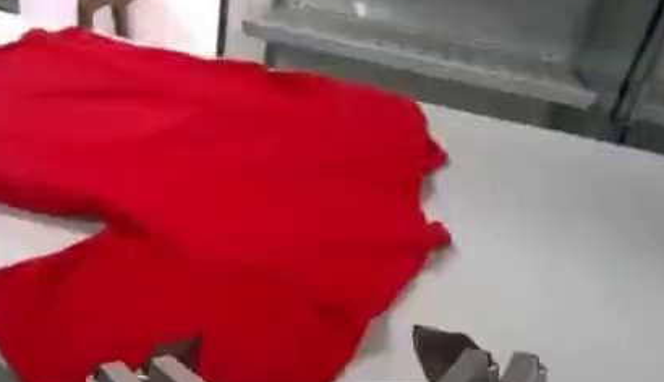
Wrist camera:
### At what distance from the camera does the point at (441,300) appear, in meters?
~0.323 m

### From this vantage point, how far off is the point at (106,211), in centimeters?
~33.3 cm

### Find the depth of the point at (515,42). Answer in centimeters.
~165.2 cm

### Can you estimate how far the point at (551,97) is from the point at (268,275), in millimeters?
~1221 mm

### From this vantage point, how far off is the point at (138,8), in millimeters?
~2107 mm

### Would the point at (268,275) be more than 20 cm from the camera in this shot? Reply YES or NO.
YES

